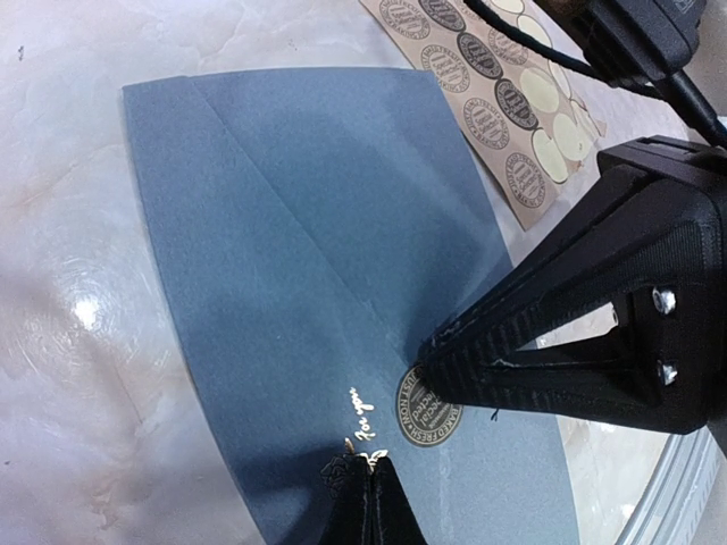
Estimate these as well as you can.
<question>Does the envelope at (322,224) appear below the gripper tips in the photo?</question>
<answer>No.</answer>
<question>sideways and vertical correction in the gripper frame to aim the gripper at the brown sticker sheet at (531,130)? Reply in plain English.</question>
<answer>Move the gripper 75 millimeters to the right and 73 millimeters up.</answer>
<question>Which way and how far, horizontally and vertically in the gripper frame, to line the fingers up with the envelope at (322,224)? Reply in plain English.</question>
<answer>The sideways and vertical offset from the gripper's axis to the envelope at (322,224) is 12 millimeters to the left and 52 millimeters up.</answer>
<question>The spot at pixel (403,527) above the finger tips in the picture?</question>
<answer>No.</answer>
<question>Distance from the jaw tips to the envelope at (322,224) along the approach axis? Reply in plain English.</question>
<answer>Approximately 39 millimeters.</answer>
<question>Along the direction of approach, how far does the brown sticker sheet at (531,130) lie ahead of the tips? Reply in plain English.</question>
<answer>The brown sticker sheet at (531,130): 113 millimeters.</answer>
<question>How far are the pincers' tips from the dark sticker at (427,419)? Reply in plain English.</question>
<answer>It's 25 millimeters.</answer>
